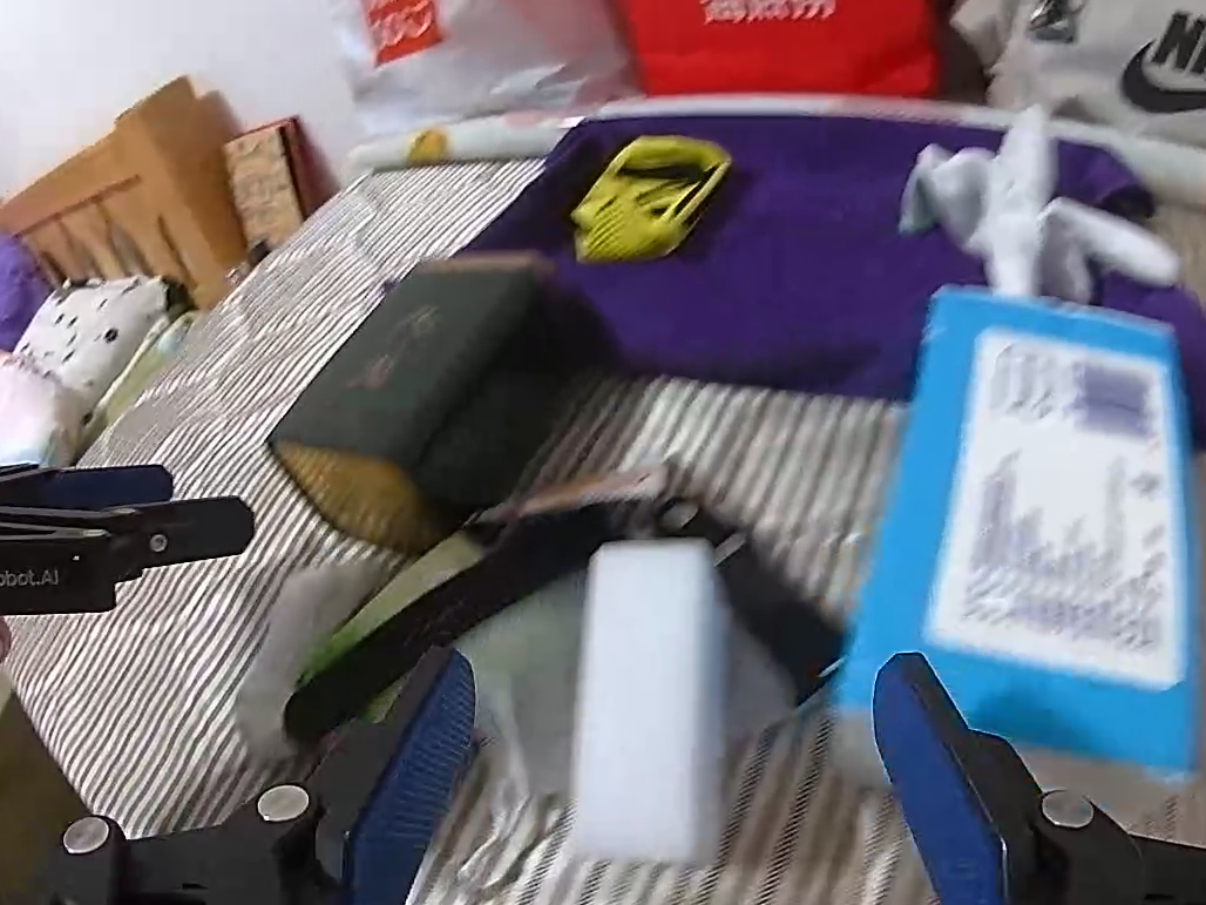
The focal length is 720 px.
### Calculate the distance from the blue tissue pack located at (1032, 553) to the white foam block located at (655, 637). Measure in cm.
Estimated: 9.5 cm.

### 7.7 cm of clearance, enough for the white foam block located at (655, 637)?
Yes

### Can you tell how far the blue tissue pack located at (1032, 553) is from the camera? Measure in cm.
16.1 cm, roughly.

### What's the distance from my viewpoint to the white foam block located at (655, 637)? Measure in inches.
6.6 in.

